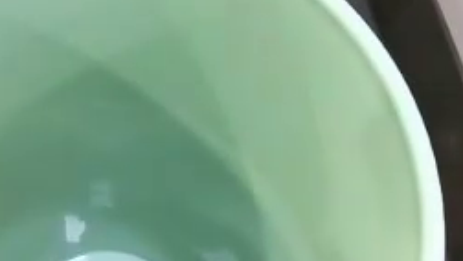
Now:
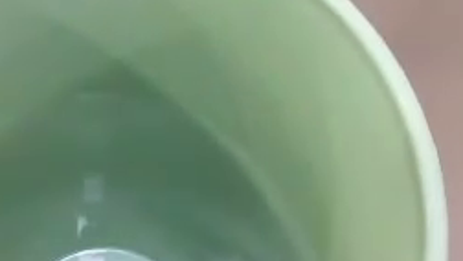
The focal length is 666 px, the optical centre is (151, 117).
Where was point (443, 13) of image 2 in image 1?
out of view
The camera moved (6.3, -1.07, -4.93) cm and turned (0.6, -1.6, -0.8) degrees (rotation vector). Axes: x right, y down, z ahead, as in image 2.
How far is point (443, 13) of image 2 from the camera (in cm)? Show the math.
Same point in image 1: out of view, so can't triangulate
Estimated depth ≈ 36.6 cm
